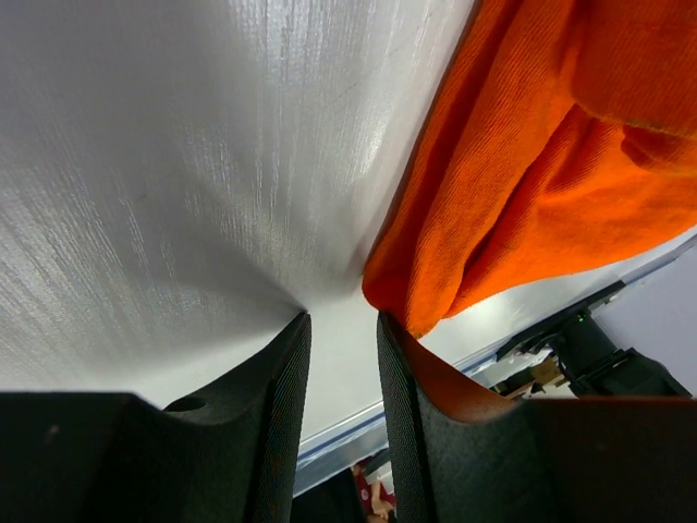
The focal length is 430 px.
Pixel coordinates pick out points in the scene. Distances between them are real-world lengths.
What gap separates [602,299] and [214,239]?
0.572 metres

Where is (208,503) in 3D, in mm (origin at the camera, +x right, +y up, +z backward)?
(-17, -30, -52)

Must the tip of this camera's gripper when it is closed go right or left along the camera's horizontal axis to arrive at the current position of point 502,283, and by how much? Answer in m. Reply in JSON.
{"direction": "right", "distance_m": 0.057}

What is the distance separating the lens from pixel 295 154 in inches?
3.07

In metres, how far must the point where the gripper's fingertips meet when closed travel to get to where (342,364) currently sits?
0.081

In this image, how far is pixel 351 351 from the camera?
0.211 m

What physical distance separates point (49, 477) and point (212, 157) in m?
0.051

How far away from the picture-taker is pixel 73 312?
0.273 ft

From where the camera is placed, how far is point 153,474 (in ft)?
0.123

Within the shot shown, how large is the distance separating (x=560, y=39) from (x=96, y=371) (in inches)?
4.93

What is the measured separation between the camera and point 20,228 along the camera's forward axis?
2.44 inches

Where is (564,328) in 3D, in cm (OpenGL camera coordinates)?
(26.6, -8.0, -52.6)

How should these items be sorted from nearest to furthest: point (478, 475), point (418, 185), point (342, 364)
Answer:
point (478, 475) → point (418, 185) → point (342, 364)

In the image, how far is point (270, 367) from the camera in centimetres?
9.1

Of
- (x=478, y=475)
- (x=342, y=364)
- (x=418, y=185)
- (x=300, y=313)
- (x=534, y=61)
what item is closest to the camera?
(x=478, y=475)

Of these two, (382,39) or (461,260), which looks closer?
(382,39)

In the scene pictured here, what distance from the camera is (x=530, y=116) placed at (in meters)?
0.088

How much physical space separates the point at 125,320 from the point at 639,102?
109mm

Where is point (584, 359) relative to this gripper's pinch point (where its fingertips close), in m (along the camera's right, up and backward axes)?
(0.285, -0.096, -0.360)

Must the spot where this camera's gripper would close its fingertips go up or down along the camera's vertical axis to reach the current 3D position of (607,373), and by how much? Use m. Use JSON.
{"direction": "down", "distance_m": 0.108}

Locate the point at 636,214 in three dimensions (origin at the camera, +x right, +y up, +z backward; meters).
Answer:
(0.101, 0.018, -0.149)

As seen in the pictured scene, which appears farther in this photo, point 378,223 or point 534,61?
point 378,223

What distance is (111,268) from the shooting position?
0.257ft

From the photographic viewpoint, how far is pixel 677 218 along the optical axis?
16.0 centimetres

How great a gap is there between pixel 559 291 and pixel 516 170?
0.324 meters

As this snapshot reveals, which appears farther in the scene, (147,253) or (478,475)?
(147,253)

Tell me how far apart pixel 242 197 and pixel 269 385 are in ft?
0.117
